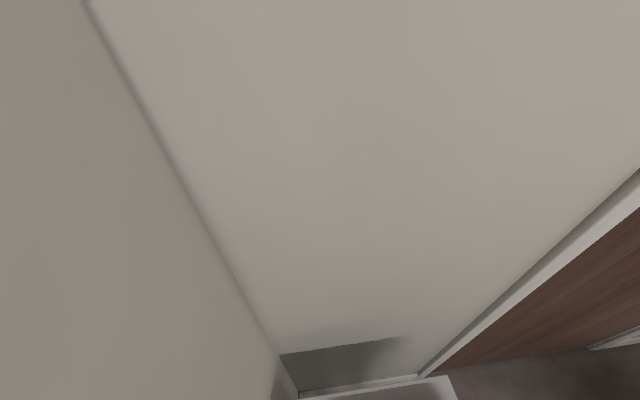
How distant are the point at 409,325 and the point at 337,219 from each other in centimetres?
44.6

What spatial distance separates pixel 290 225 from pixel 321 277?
0.427 ft

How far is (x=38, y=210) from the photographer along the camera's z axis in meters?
0.095

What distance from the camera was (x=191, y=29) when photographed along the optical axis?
14.1cm

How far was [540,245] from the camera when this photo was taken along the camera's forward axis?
37.5 cm

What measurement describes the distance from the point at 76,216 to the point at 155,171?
0.070m

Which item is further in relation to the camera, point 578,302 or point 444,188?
point 578,302

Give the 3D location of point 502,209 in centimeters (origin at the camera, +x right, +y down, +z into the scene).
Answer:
(23.1, 1.2, 29.9)

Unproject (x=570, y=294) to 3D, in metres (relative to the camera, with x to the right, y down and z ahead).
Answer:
(0.596, 0.225, 0.562)

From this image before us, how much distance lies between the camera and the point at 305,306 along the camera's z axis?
1.380 feet

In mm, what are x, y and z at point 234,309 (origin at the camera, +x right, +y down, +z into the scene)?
(-112, 144, 311)

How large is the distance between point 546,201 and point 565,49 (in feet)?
0.648

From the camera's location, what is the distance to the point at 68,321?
3.99 inches

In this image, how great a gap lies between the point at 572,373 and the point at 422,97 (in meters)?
1.580

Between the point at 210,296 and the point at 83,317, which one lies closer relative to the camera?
the point at 83,317

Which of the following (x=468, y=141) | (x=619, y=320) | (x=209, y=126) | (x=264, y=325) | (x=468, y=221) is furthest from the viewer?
(x=619, y=320)

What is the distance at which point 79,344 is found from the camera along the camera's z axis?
0.344 feet

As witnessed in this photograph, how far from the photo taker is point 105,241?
12.4 centimetres

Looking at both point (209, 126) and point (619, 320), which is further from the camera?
point (619, 320)

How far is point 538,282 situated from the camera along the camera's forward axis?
443 mm

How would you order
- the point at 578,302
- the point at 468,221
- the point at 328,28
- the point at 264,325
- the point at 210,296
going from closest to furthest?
the point at 328,28 → the point at 210,296 → the point at 468,221 → the point at 264,325 → the point at 578,302

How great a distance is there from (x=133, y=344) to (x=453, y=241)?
358 mm

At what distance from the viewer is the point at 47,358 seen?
0.092 m
